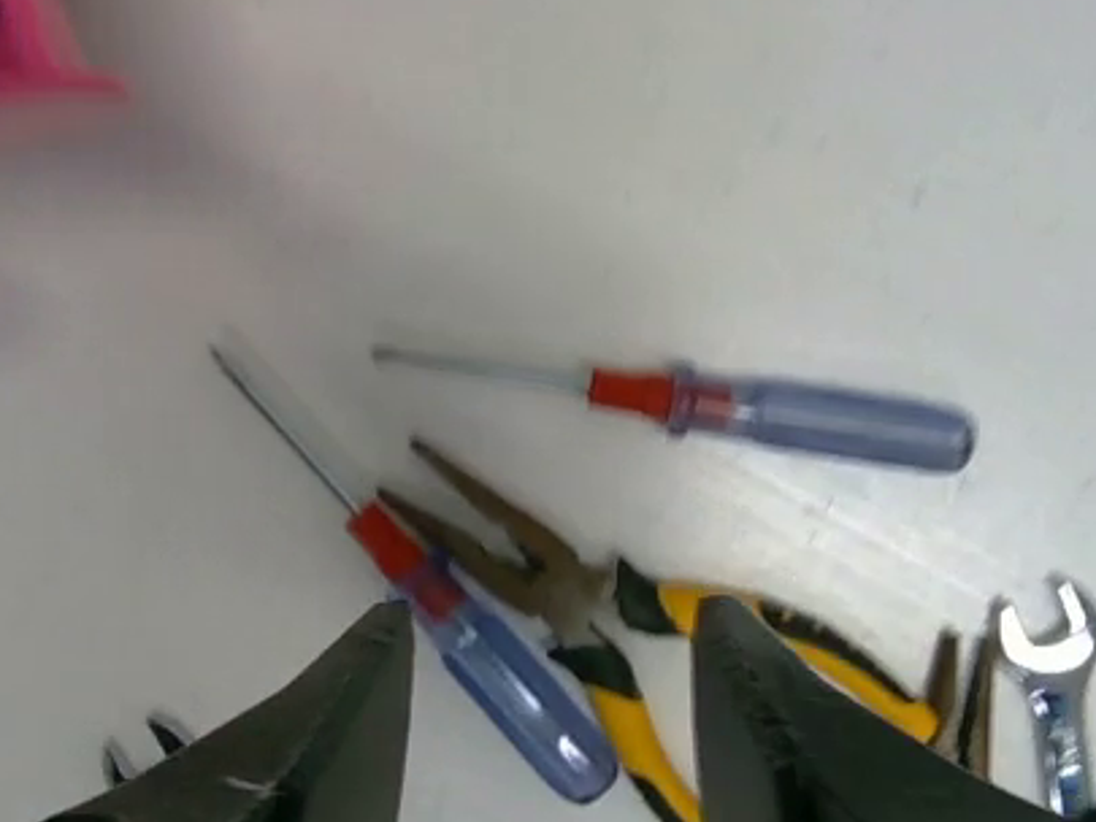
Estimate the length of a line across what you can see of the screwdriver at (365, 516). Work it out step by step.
Physical span ≈ 17.0 cm
Opposite edges: (215, 344), (605, 790)
Span in pixels = √((605 - 215)² + (790 - 344)²) = 592 px
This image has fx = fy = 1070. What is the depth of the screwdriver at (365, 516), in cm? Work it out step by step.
Depth = focal length · physical span / span in pixels = 1070 · 17.0 / 592 = 30.7 cm
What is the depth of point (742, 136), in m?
0.298
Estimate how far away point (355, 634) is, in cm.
13.5
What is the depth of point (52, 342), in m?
0.312
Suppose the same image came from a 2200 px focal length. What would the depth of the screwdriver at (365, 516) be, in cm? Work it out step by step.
Depth = focal length · physical span / span in pixels = 2200 · 17.0 / 592 = 63.2 cm
